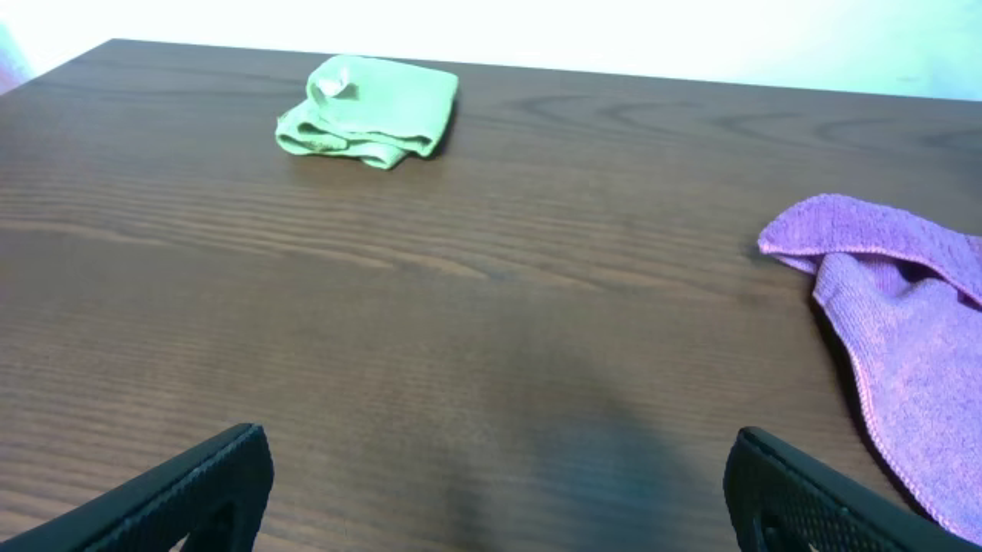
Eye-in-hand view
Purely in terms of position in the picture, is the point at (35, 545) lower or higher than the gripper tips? lower
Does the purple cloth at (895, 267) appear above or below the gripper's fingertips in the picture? above
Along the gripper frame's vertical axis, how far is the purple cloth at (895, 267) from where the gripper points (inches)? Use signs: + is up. -2.6
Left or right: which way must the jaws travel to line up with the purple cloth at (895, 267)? right
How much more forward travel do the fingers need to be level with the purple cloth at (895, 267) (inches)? 8.9
